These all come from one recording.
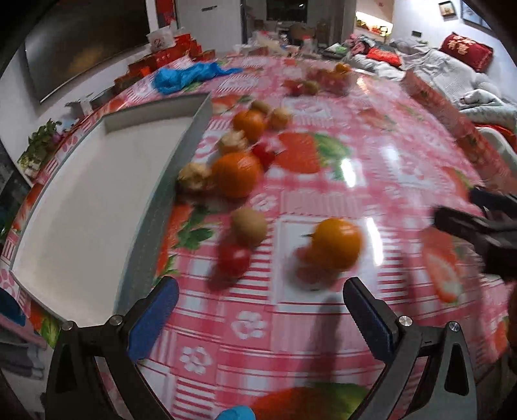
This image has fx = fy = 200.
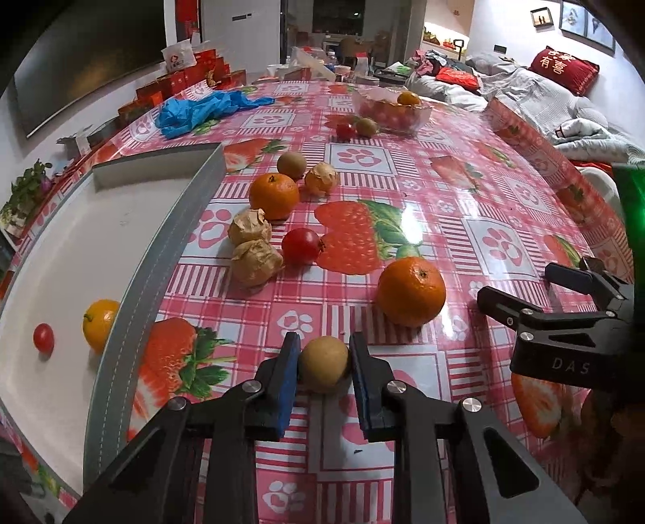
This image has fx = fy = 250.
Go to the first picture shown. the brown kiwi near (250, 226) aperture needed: 0.023 m.
